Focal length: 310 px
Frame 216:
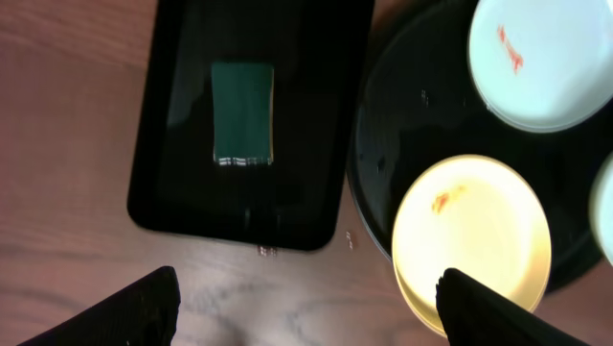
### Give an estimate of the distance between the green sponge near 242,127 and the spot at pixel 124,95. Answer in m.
0.124

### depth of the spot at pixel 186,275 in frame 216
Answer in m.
0.319

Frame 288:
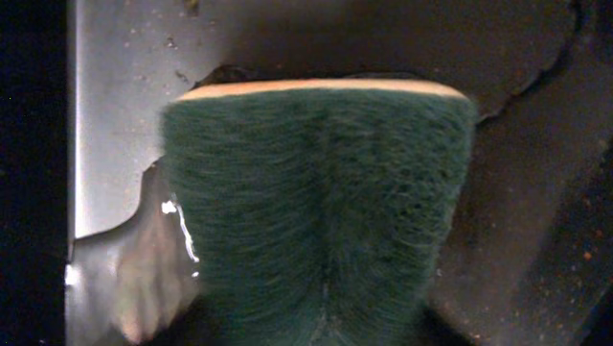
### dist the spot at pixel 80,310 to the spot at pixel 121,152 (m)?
0.066

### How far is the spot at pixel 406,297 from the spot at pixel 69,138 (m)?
0.101

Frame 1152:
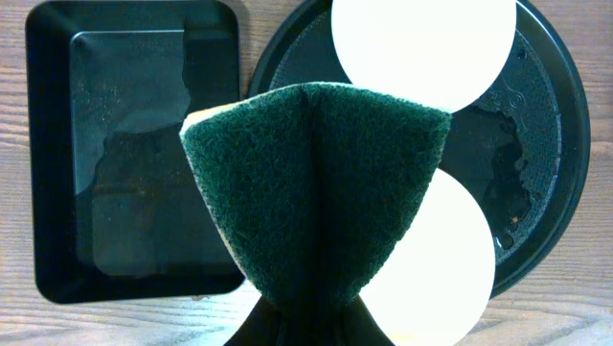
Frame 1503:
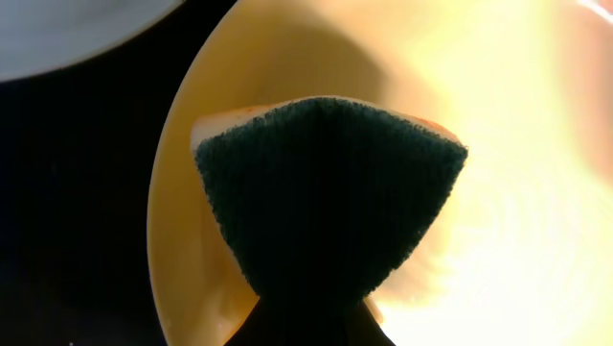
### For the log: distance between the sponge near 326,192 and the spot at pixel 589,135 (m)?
0.098

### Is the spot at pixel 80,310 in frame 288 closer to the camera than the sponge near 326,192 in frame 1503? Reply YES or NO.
NO

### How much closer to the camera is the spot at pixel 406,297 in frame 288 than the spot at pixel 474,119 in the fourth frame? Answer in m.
0.032

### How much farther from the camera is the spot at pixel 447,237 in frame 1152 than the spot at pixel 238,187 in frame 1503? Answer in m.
0.251

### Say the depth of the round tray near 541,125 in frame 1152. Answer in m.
0.341

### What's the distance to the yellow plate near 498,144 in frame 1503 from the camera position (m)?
0.107

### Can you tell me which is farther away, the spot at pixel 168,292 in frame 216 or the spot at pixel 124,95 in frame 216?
spot at pixel 124,95 in frame 216

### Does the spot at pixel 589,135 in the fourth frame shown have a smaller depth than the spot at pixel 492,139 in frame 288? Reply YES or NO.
NO

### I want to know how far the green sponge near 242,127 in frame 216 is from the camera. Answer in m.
0.288

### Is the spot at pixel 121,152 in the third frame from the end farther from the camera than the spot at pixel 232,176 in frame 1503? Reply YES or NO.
YES

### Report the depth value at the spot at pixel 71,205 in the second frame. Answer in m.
0.095

